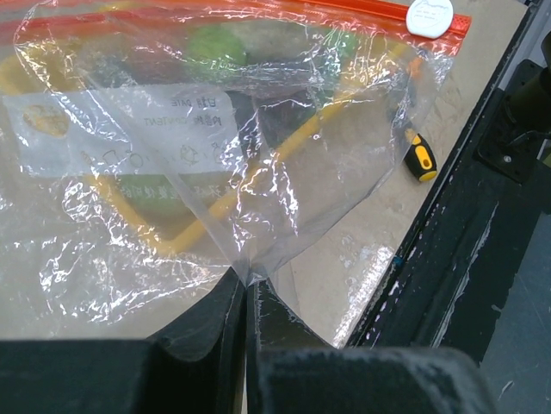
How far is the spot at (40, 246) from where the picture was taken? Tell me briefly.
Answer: Along the camera's viewing axis, the spot at (40, 246) is 23.1cm out.
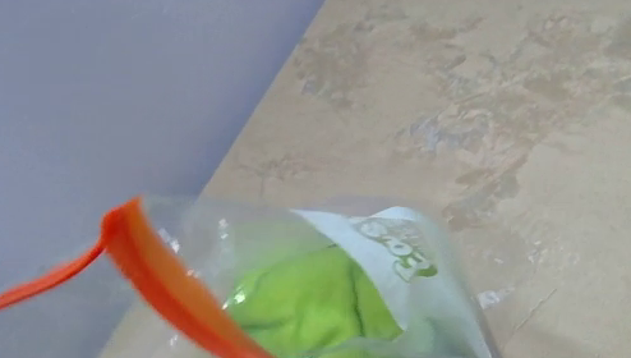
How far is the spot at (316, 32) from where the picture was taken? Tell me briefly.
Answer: Along the camera's viewing axis, the spot at (316, 32) is 61.2cm out.
